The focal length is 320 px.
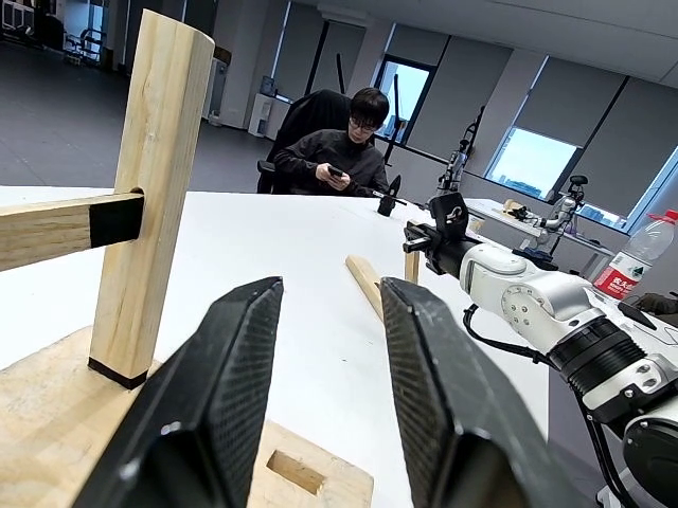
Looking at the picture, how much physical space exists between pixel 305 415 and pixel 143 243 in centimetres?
18.4

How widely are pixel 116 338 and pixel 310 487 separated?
0.155 m

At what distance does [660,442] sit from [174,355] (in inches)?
11.92

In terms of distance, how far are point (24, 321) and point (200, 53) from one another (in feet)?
0.814

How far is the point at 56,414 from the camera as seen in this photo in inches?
7.08

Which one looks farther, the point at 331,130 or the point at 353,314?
the point at 331,130

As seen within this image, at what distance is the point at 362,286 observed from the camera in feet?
1.701

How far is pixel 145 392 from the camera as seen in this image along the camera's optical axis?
2.44 inches

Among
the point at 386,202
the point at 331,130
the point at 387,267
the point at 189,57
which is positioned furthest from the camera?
the point at 331,130

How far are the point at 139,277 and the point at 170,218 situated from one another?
0.132 ft

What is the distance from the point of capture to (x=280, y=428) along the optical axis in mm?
223

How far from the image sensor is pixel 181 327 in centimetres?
30.9

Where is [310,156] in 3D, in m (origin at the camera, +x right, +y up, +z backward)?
(-0.140, 0.589, -1.654)

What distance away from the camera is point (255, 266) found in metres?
0.466

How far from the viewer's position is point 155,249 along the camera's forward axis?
0.193 meters

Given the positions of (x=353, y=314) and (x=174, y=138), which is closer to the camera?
(x=174, y=138)

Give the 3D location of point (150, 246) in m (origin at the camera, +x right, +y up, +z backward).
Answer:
(-0.111, 0.014, -0.192)

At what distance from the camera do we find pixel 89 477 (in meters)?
0.054

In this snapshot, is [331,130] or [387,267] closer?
[387,267]

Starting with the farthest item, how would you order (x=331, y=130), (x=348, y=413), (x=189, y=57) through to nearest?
(x=331, y=130), (x=348, y=413), (x=189, y=57)

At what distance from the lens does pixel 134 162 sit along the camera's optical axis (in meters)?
0.186

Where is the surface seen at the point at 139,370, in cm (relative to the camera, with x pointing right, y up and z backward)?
(-13.1, -6.7, -21.2)

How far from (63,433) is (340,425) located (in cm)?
18.9
